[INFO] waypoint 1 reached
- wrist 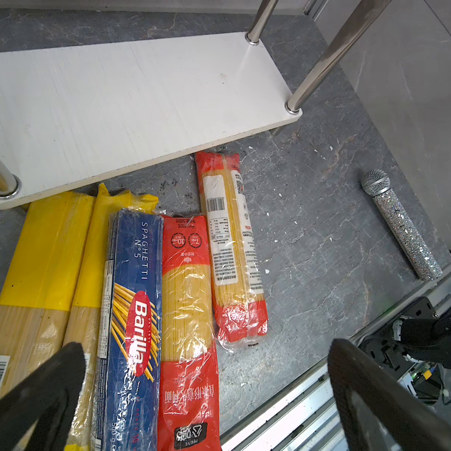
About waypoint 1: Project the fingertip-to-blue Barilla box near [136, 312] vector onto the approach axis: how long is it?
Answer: The fingertips would come level with the blue Barilla box near [136, 312] after a forward move of 15.1 centimeters.
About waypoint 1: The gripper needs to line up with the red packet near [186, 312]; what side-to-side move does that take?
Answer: Laterally, the red packet near [186, 312] lies away from the gripper tips by 2.4 centimeters to the left.
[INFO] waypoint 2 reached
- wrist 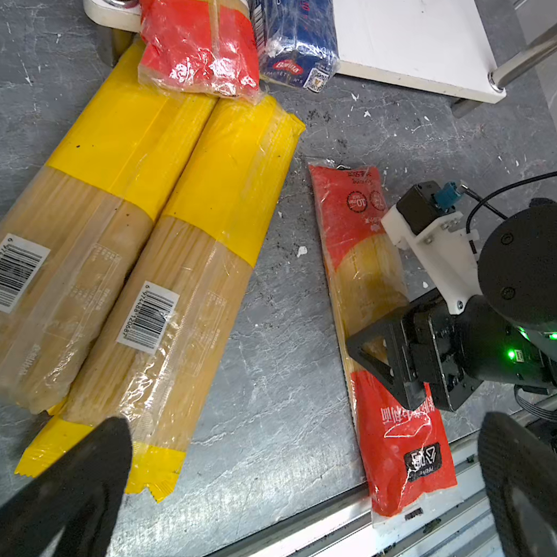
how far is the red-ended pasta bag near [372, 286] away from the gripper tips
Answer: The red-ended pasta bag near [372, 286] lies roughly 23.9 centimeters from the fingertips.
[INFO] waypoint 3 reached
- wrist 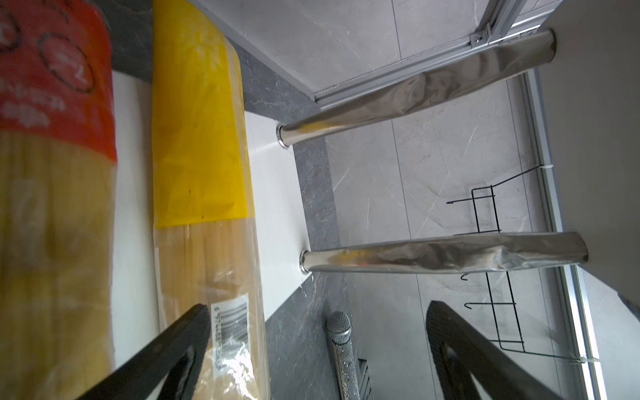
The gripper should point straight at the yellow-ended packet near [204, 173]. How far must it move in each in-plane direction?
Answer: Centering the claw on the yellow-ended packet near [204, 173] means moving it 6.9 centimeters to the left and 3.5 centimeters up.
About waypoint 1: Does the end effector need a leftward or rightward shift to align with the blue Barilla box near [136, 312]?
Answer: Aligning the TCP with the blue Barilla box near [136, 312] requires a shift to the left.
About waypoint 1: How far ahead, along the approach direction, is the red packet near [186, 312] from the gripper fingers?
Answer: Depth-wise, along the approach, the red packet near [186, 312] lies in front of the fingers by 18.2 centimeters.
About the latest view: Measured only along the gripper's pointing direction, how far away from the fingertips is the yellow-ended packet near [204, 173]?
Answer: The yellow-ended packet near [204, 173] lies ahead of the gripper tips, along the gripper axis, by 6.7 centimeters.
